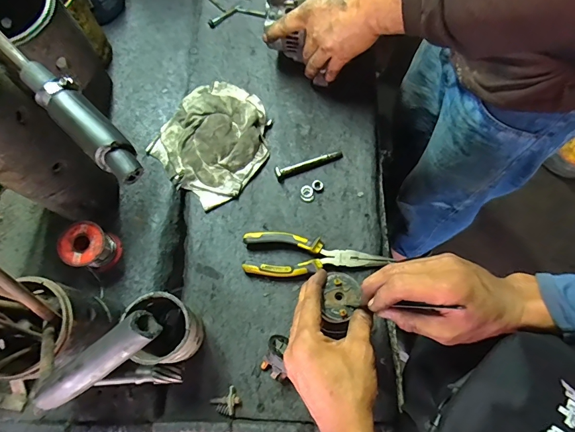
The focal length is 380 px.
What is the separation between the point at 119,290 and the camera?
484 millimetres

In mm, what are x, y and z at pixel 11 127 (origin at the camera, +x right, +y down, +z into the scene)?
(-242, -78, 331)

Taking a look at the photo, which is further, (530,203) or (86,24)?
(530,203)

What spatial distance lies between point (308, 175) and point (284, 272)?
0.150 m

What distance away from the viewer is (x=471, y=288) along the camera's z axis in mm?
322

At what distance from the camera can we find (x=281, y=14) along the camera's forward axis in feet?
1.697

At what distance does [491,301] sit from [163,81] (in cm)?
52.8

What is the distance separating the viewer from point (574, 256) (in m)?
1.324

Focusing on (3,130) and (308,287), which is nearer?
(3,130)

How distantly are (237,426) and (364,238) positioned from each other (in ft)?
0.917

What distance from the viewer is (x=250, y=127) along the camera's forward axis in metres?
0.539

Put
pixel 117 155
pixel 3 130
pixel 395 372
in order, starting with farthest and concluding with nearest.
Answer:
pixel 395 372 > pixel 3 130 > pixel 117 155

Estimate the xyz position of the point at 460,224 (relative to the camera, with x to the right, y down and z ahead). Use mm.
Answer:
(430, 21, 938)

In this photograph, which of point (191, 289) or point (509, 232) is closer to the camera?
point (191, 289)

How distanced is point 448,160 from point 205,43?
47.8cm

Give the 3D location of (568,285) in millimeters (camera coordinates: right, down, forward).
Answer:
(248, 62, 333)

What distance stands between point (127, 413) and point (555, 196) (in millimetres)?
1626

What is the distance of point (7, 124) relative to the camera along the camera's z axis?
1.071ft

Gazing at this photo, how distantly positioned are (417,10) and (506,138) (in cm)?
30.4

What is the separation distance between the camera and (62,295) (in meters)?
0.313

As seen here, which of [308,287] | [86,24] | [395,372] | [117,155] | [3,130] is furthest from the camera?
[86,24]

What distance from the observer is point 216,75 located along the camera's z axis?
0.586m

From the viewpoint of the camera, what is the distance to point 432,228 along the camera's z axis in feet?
3.356
